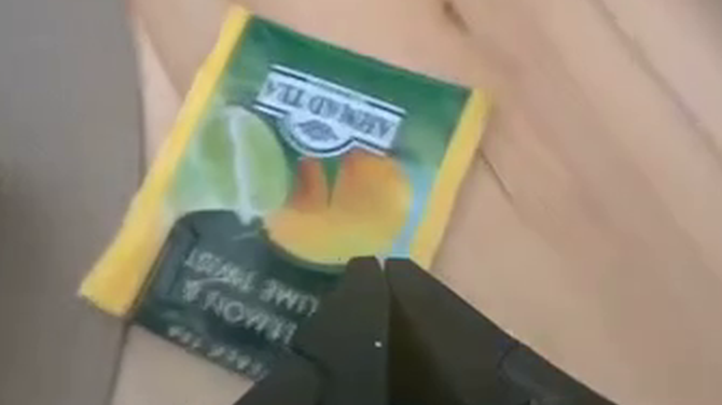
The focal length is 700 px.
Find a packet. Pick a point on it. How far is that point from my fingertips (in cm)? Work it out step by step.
Where the fingertips would meet: at (385, 289), depth ≈ 10.9 cm
Packet: at (311, 164), depth ≈ 15.5 cm
Ahead = object depth - fingertip depth = 15.5 - 10.9 = 4.6 cm
Right of the fingertips ≈ -1.2 cm
Down from the fingertips ≈ -2.0 cm
Distance = √(ahead² + right² + down²) = √(4.6² + (-1.2)² + (-2.0)²) = 5.2 cm
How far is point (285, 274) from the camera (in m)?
0.148
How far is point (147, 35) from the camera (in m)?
0.173
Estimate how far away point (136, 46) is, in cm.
17.2
